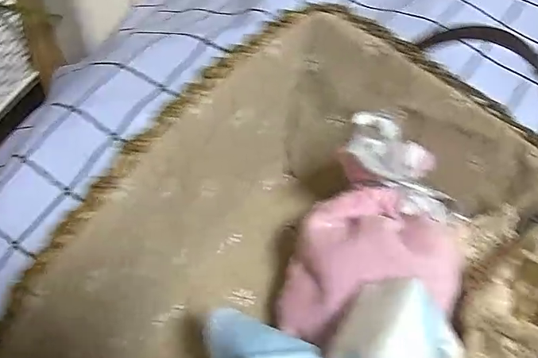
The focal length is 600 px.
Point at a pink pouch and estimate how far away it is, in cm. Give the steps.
Pixel: (356, 239)
Endpoints: (285, 277), (458, 240)
Size in pixels = sqrt((458 - 285)**2 + (277 - 240)**2) = 177 px
Actual size ~ 8.0 cm
Distance = focal length * actual size / size in pixels = 600 * 8.0 / 177 = 27.1 cm
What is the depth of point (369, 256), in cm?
25.1
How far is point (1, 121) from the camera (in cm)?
54.7
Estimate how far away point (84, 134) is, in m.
0.296
